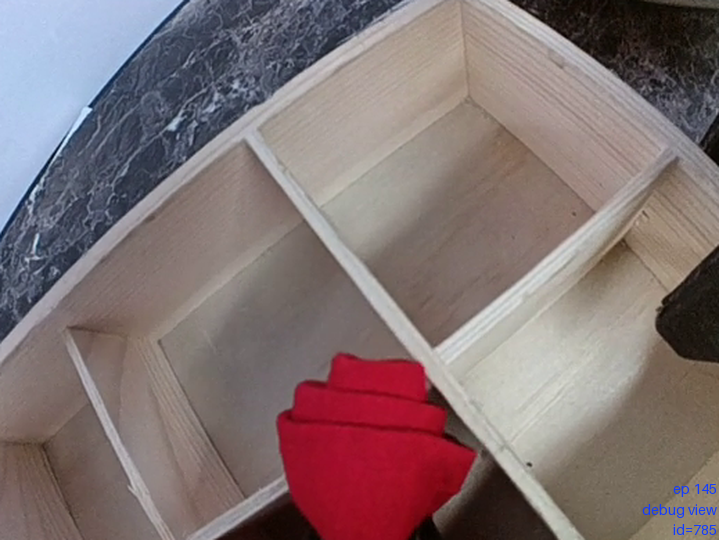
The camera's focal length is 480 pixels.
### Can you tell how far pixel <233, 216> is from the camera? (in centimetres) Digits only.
14

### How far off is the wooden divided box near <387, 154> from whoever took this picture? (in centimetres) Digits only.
16

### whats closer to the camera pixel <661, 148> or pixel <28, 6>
pixel <661, 148>

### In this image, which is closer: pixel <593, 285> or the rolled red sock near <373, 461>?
rolled red sock near <373, 461>

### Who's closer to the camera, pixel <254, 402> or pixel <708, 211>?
pixel <708, 211>

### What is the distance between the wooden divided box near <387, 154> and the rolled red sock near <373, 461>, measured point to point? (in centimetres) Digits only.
12

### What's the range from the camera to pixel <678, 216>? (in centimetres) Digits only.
10

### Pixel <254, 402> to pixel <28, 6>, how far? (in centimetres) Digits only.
24

